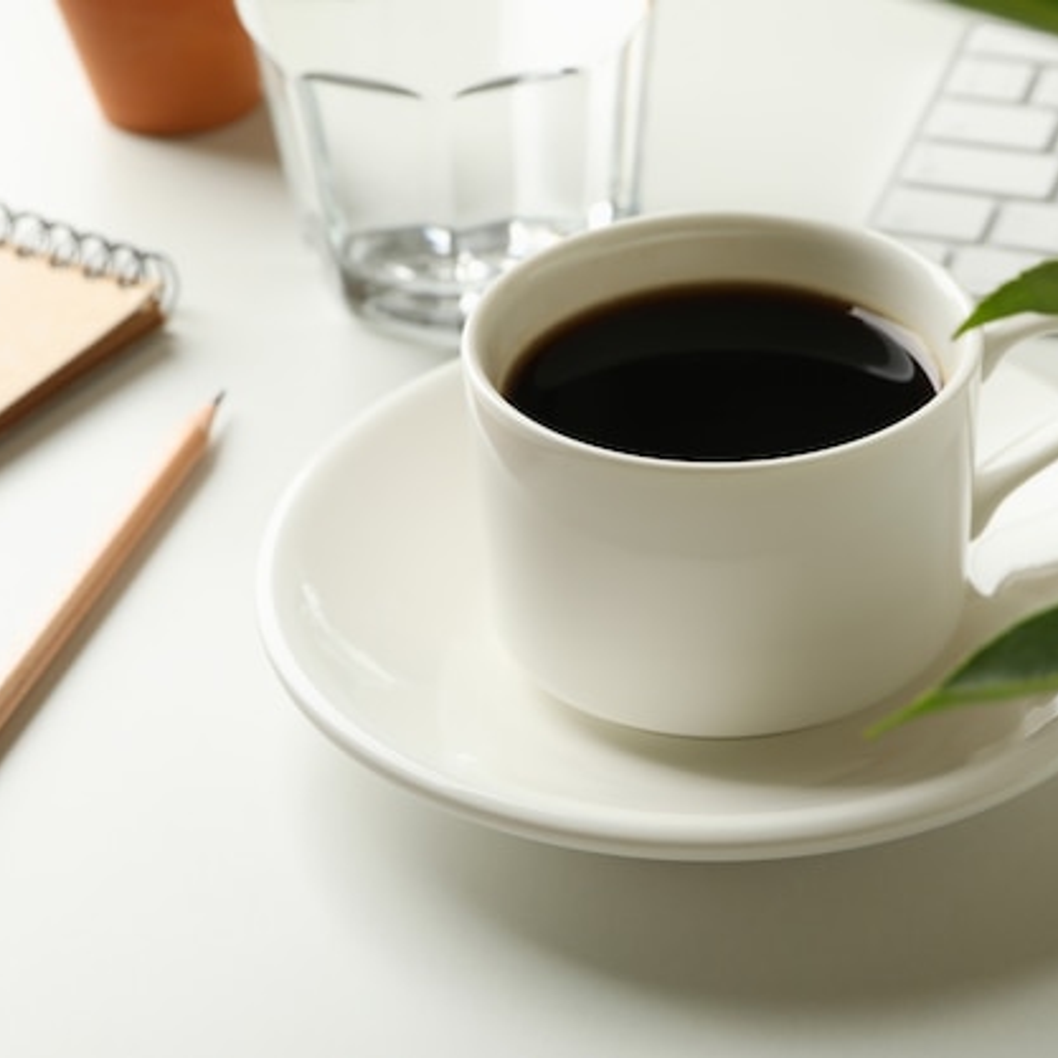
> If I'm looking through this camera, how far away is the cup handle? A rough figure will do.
roughly 53 cm
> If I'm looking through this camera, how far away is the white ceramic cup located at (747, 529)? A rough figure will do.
roughly 48 cm
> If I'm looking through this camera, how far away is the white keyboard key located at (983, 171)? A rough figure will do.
roughly 68 cm
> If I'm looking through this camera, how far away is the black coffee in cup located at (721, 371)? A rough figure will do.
roughly 52 cm
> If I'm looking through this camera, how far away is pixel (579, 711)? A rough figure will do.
roughly 51 cm
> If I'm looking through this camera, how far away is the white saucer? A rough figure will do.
roughly 49 cm
